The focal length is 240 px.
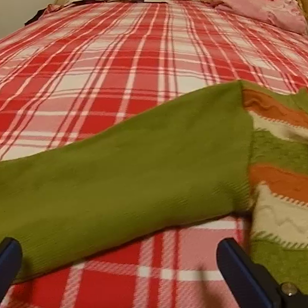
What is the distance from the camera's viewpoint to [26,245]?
4.67 inches

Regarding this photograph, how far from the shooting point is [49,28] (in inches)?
24.22

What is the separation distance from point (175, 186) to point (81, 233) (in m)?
0.07

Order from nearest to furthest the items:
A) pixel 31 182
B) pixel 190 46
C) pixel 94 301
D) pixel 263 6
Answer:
pixel 94 301, pixel 31 182, pixel 190 46, pixel 263 6

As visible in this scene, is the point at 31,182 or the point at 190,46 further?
the point at 190,46

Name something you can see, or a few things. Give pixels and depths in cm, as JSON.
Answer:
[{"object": "red plaid bedcover", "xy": [86, 72], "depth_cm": 32.8}, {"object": "pink cloth", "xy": [262, 4], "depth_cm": 100.7}]

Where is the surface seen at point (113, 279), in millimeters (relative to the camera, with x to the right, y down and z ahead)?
(-22, 75, 123)

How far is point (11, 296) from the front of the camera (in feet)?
0.34

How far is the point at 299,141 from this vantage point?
22.4 cm

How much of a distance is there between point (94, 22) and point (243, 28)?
526 mm

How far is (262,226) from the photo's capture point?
13.7 centimetres

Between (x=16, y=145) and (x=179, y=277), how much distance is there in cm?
19.5

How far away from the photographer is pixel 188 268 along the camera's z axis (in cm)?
13.2

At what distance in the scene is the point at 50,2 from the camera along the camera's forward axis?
1.40 metres

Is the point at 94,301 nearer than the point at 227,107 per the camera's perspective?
Yes

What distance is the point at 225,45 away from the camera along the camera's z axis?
49.2 cm

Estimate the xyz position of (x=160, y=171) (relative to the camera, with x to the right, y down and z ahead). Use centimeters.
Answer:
(0.5, 1.4, 17.6)

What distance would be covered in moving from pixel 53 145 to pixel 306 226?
0.773 ft
